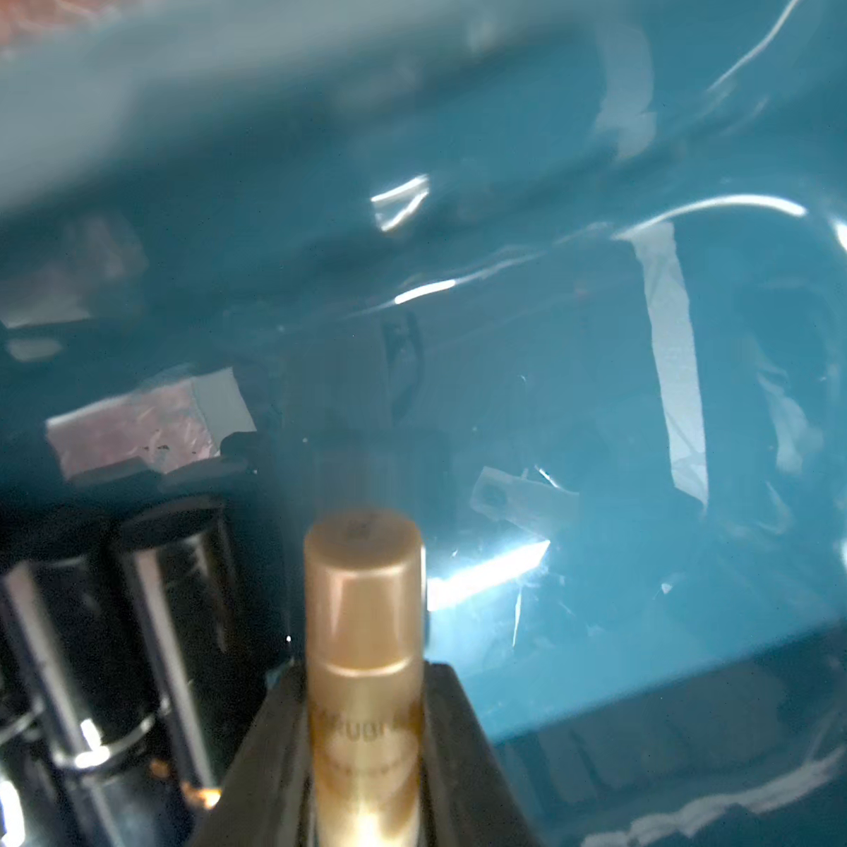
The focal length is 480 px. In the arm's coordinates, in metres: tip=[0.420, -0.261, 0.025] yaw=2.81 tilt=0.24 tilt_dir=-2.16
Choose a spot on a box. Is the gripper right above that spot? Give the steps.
Box: at (609, 441)
Going straight down, the gripper lands at: (367, 690)
Error right in the image ~ 0.048 m
Error up in the image ~ 0.045 m
Image right, in the arm's axes = (cos(yaw), sin(yaw)) = (cos(2.81), sin(2.81)) = (-0.946, 0.326)
Image up, in the arm's axes = (-sin(yaw), cos(yaw)) = (-0.326, -0.946)
Move = error right * image right + error up * image up = 0.048 * (-0.946, 0.326) + 0.045 * (-0.326, -0.946) = (-0.060, -0.027) m
Goal = tip + move = (0.420, -0.261) + (-0.060, -0.027) = (0.360, -0.288) m
Length of the move = sqrt((-0.060)**2 + (-0.027)**2) = 0.066 m
Lined up (within 0.02 m)? 0.066 >= 0.02, so no
